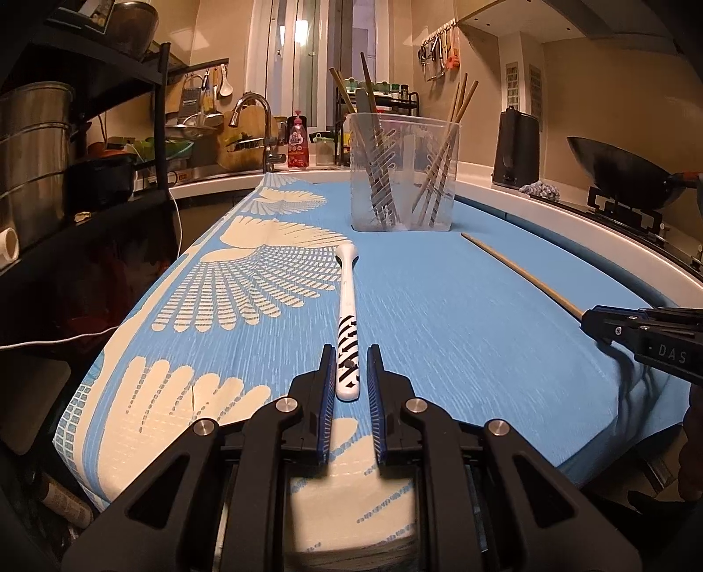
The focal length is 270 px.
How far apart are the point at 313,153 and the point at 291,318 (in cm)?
125.4

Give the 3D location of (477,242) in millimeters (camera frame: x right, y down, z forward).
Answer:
(155, -54, 305)

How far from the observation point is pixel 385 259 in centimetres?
25.5

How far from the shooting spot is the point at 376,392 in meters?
0.090

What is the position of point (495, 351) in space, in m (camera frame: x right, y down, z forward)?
(0.080, 0.036, 0.132)

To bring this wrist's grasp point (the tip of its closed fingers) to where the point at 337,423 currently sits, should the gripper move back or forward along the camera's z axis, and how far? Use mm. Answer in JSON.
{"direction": "back", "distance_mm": 36}

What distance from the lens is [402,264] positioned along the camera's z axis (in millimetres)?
245

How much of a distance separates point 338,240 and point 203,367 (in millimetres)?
215

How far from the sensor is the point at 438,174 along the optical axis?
1.073 ft

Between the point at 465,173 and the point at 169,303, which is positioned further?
the point at 465,173

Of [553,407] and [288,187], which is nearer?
[553,407]

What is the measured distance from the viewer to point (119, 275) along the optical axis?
50.3cm

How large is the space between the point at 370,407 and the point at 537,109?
121.7 centimetres

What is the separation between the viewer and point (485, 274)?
225 millimetres

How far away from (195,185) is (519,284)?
2.733 ft

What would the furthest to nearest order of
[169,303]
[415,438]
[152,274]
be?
[152,274] → [169,303] → [415,438]

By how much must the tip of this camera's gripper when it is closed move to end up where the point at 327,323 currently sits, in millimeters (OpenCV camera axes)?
(-14, -13, 30)

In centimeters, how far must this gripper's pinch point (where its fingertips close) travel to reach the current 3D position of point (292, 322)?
4.8

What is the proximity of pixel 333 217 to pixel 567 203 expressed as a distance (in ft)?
1.959

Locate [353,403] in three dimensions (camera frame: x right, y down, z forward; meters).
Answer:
(0.000, 0.048, 0.105)

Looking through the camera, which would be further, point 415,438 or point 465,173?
point 465,173

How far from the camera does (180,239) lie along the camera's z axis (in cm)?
72.8

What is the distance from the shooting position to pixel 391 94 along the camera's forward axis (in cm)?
105.6

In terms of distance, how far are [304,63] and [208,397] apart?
160.0 centimetres

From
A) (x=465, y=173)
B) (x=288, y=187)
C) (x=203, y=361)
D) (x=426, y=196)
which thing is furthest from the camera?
(x=465, y=173)

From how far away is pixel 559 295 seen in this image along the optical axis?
18.6 centimetres

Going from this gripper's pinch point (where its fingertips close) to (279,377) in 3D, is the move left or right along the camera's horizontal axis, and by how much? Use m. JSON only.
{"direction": "left", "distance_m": 0.033}
